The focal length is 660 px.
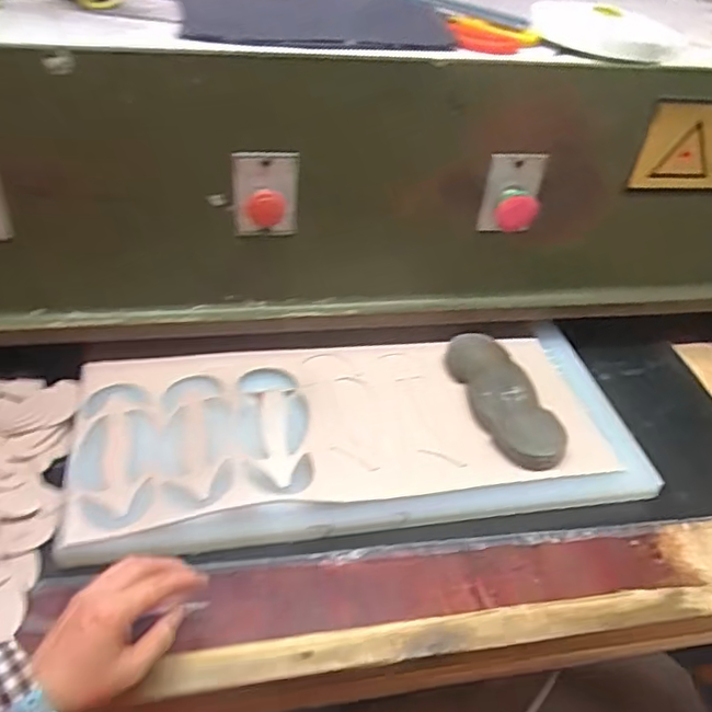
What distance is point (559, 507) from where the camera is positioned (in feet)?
2.246

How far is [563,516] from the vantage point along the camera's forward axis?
687 millimetres

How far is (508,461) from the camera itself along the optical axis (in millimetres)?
691

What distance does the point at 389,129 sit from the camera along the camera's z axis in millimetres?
672

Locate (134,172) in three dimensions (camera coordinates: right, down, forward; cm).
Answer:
(-21.4, -17.7, 64.2)

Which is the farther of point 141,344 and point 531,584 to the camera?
point 141,344

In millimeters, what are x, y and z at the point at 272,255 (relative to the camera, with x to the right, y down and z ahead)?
(-98, -117, 774)

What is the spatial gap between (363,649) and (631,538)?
1.011 feet

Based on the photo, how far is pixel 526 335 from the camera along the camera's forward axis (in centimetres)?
84.9

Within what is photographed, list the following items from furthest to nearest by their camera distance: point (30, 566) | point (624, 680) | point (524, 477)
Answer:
point (624, 680), point (524, 477), point (30, 566)

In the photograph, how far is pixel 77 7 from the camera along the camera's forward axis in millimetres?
670

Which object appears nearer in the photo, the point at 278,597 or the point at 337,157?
the point at 278,597

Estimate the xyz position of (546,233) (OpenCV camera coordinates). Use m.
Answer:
(0.226, -0.145, 0.791)

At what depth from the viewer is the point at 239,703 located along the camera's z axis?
1.693ft

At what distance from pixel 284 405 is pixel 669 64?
544 millimetres

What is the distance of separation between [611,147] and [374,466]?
431mm

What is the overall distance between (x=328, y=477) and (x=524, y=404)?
0.790 feet

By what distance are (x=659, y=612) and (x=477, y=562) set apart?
0.533ft

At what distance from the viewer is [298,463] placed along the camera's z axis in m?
0.651

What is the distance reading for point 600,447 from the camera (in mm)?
716

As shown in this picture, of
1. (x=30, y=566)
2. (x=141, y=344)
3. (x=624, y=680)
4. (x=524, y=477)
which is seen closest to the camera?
(x=30, y=566)

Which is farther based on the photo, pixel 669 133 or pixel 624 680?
pixel 624 680

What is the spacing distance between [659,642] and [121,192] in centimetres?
66.4
